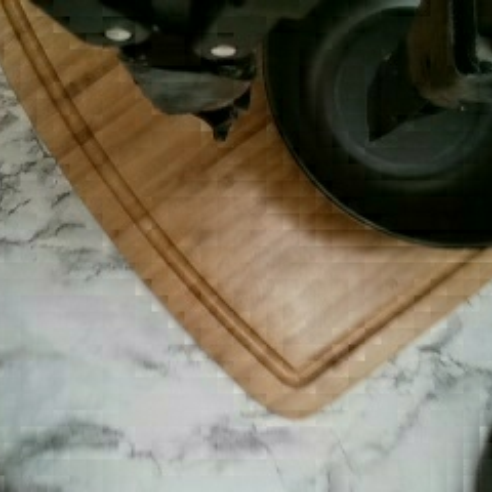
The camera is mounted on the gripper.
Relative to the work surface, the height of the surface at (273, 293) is 2.0 cm.
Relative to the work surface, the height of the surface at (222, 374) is 0.0 cm.
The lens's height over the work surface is 35.3 cm.
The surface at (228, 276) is 2.0 cm above the work surface.
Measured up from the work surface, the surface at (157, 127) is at 2.0 cm.
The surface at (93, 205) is 2.0 cm above the work surface.
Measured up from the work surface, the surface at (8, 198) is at 0.0 cm.
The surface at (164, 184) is 2.0 cm above the work surface.
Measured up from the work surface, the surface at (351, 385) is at 1.9 cm.
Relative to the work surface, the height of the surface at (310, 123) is 3.3 cm.
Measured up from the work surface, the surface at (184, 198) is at 2.0 cm.
